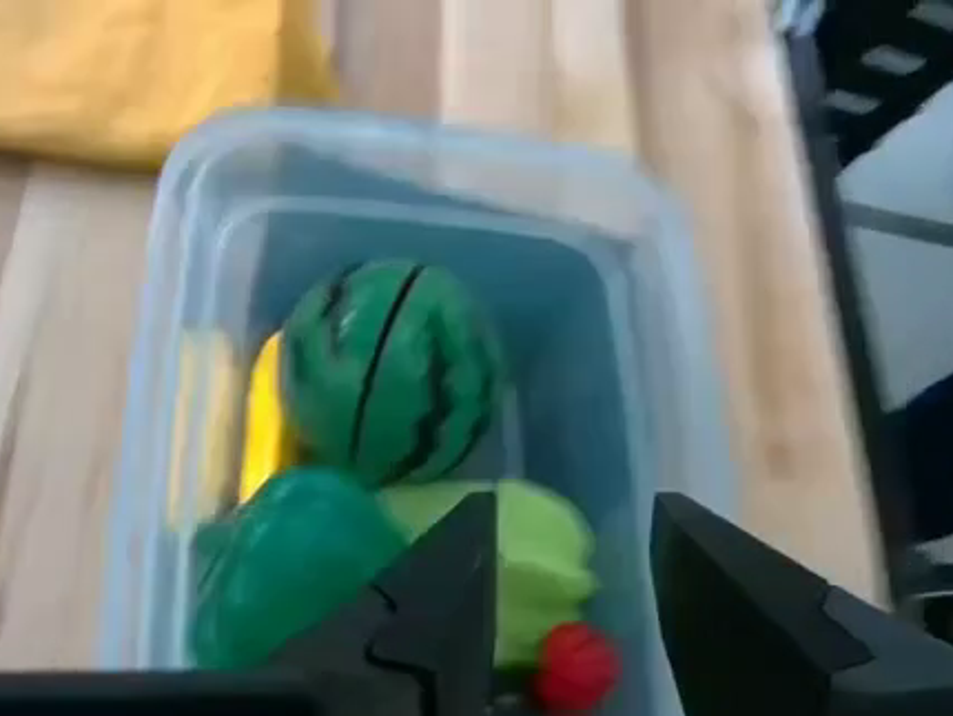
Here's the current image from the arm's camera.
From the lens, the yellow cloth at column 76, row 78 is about 0.231 meters away.
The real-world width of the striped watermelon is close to 0.055 meters.
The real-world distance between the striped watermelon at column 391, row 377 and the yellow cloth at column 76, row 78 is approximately 0.161 meters.
